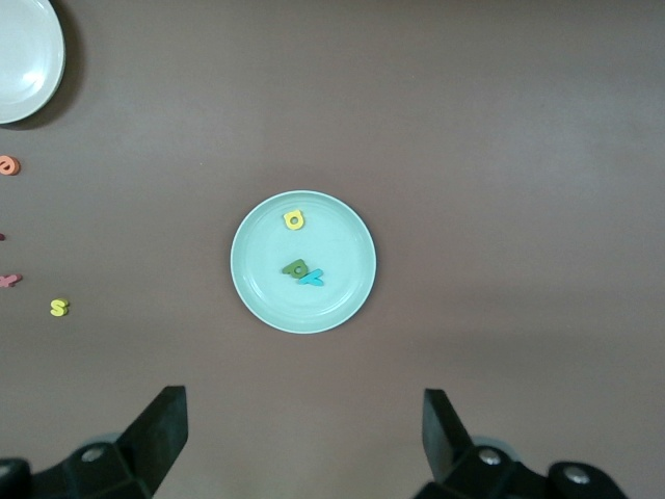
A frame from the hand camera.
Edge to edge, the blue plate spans 20 cm.
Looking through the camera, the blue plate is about 56 cm away.
